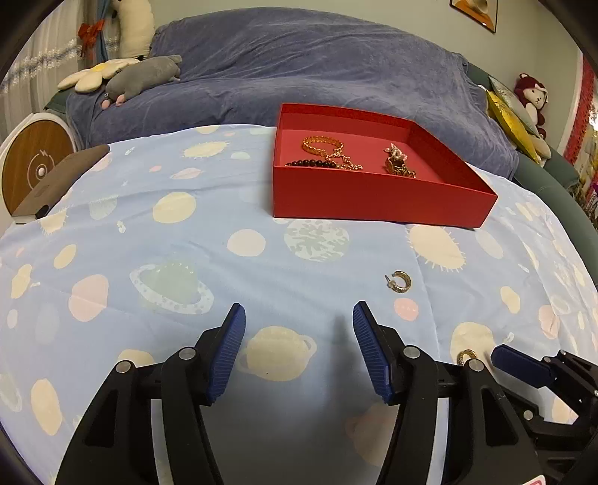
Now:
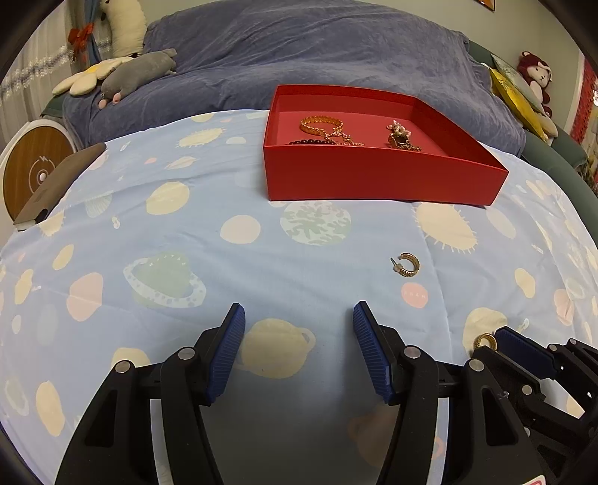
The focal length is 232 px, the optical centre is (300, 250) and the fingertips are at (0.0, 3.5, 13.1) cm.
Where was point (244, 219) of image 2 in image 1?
[250, 233]
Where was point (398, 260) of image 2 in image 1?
[391, 277]
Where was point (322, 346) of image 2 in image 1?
[322, 352]
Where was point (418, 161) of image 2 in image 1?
[412, 186]
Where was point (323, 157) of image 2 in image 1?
[325, 180]
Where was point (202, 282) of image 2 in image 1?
[210, 291]
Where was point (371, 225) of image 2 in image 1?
[367, 244]
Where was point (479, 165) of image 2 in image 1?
[469, 190]
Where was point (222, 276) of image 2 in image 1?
[229, 286]
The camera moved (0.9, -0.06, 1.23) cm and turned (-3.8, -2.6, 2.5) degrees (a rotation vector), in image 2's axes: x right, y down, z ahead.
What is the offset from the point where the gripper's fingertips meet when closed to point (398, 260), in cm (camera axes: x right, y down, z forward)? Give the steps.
Same point in image 1: (391, 277)
Lens distortion: small
Corrected for the turn = (391, 277) rotated by (3.8, 2.6, -2.5) degrees = (404, 258)
Disparity in x = 404 − 398 = 6 px, too small to triangulate
Estimated depth ≈ 15.1 cm
Right of the camera ≈ 6.8 cm
Down from the camera ≈ 0.7 cm
Offset = (right, down, depth) − fingertips = (6.8, 0.7, 15.1) − (0.0, 3.5, 13.1) = (6.8, -2.8, 2.0) cm
Would closing now pinch that exact spot? no
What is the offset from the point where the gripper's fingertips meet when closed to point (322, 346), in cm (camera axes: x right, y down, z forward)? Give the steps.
Same point in image 1: (322, 352)
Lens distortion: small
Corrected for the turn = (322, 352) rotated by (3.8, 2.6, -2.5) degrees = (336, 333)
Disparity in x = 336 − 322 = 14 px
Pixels from centre = 336 − 300 = 36 px
Depth = (focal length × move right − pixels from centre × move ahead) / disparity = (232 × 0.9 − 36 × 1.23) / 14 = (208.8 − 44.28) / 14 = 164.52 / 14 = 11.8 cm
Right of the camera ≈ 1.2 cm
Down from the camera ≈ 5.2 cm
Offset = (right, down, depth) − fingertips = (1.2, 5.2, 11.8) − (0.0, 3.5, 13.1) = (1.2, 1.7, -1.3) cm
Would closing now pinch that exact spot? maybe
